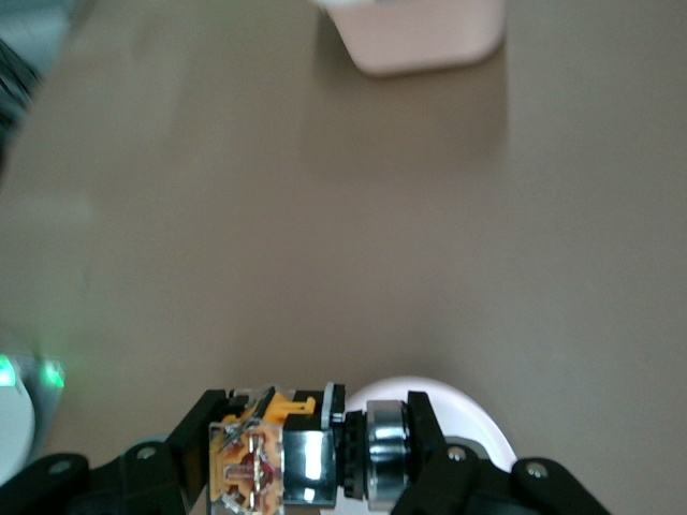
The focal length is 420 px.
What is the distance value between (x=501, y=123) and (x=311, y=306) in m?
0.31

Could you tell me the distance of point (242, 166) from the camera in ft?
1.90

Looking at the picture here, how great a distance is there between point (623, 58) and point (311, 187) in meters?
0.39

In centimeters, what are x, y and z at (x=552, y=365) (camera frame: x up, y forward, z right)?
(-10.0, 38.8, 19.4)

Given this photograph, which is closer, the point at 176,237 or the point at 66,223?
the point at 176,237

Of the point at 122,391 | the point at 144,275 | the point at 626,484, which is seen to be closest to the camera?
the point at 626,484

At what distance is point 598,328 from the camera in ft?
1.27

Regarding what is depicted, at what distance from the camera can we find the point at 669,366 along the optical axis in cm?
36.1

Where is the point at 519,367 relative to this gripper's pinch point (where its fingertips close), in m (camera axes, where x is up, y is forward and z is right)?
(-0.044, 0.231, 0.176)

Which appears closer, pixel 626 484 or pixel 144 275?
pixel 626 484

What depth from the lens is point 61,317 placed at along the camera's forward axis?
58.3 centimetres

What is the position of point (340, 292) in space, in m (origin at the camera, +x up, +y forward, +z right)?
(-0.038, 0.474, -0.006)

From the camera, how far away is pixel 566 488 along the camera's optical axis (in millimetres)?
97

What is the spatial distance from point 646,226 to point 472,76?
26.5 cm

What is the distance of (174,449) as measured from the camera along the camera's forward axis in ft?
0.38

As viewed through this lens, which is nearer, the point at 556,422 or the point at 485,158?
the point at 556,422

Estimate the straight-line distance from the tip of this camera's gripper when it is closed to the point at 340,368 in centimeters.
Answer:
28.7

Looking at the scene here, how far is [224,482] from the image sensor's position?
0.13 m

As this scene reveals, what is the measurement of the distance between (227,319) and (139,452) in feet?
1.33

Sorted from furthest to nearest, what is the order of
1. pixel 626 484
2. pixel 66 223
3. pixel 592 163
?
pixel 66 223, pixel 592 163, pixel 626 484

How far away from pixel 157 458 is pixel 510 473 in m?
0.09

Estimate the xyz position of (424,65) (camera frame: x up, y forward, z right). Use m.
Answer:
(0.244, 0.521, 0.099)

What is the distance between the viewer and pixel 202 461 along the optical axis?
129 millimetres

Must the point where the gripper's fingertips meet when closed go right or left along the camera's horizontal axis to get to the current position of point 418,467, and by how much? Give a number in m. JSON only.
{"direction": "right", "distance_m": 0.033}

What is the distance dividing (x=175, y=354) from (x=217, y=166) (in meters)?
0.26

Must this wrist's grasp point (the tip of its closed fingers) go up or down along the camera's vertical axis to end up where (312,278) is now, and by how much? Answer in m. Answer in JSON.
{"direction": "up", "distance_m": 0.037}

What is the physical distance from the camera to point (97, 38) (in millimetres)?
792
